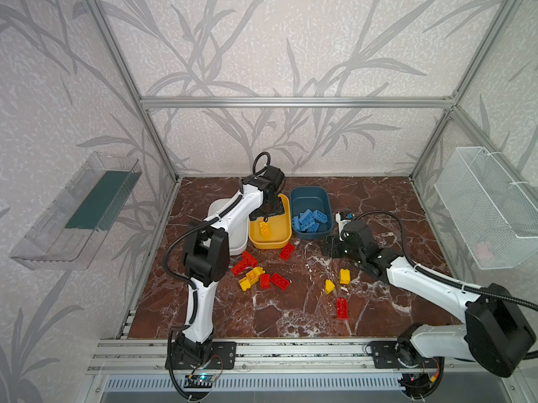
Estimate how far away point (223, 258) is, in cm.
54.6
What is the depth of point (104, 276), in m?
0.80
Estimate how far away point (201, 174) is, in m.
1.27
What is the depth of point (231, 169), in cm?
123.9
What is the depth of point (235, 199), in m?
0.61
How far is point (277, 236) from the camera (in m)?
0.99
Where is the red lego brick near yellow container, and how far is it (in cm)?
(289, 248), 96.1 cm
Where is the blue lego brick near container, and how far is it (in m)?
(317, 214), 1.016 m
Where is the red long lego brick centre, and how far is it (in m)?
(276, 279), 0.889 m
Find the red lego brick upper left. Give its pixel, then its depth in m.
(248, 260), 0.919 m
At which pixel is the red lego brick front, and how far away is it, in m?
(340, 302), 0.836 m
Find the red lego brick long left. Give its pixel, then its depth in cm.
(238, 268), 90.3 cm
